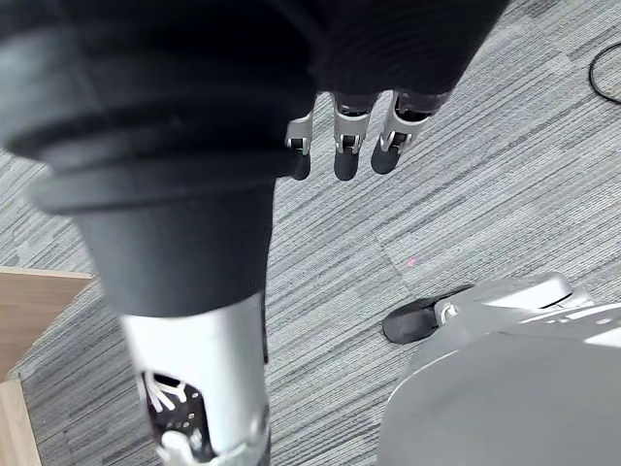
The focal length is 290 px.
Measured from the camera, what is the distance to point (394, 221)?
582 mm

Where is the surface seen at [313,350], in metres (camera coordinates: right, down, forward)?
(0.025, 0.222, 0.610)

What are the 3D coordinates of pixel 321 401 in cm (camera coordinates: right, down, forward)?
(4.0, 31.9, 59.4)

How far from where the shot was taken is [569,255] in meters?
0.487

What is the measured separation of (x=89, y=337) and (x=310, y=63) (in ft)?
3.320

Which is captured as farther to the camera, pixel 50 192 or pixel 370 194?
pixel 370 194

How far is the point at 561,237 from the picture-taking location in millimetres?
492

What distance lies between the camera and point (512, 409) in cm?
11.8

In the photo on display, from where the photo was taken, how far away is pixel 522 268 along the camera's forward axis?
50.6cm

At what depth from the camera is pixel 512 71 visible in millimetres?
539

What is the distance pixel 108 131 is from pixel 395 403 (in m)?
0.190

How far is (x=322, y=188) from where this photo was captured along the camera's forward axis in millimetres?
641

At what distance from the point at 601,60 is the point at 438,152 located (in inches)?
12.37

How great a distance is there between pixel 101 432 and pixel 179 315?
991 millimetres

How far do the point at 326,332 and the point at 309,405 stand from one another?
0.153m

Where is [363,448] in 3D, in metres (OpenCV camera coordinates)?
(0.118, 0.390, 0.558)

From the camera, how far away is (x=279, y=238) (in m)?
0.663

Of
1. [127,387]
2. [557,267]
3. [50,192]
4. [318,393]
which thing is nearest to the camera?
[50,192]

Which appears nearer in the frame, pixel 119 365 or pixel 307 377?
pixel 307 377

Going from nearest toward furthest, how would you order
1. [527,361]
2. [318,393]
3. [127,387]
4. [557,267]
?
[527,361], [557,267], [318,393], [127,387]

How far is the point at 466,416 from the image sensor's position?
12.9 cm

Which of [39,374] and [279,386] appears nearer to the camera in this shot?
[279,386]

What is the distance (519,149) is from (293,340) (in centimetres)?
56.8
